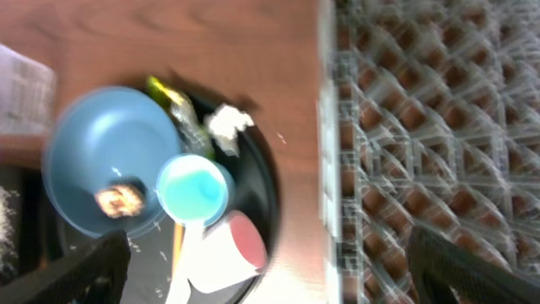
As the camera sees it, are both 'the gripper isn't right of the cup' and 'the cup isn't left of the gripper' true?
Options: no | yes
no
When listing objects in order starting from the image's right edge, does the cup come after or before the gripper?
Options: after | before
after
